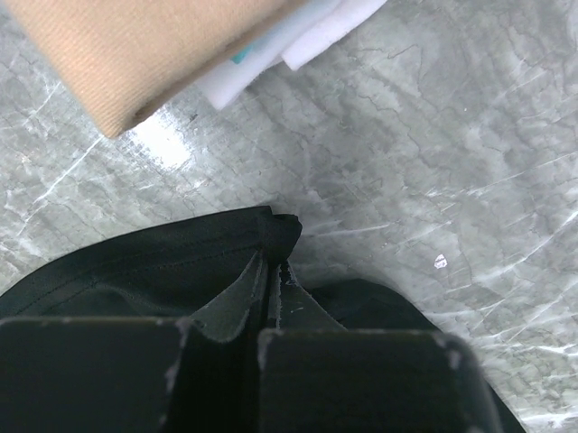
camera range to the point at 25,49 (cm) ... 12.6
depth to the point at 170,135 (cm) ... 14.0
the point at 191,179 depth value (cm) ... 14.7
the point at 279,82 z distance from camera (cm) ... 13.4
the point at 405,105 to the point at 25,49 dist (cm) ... 14.2
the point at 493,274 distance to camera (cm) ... 17.1
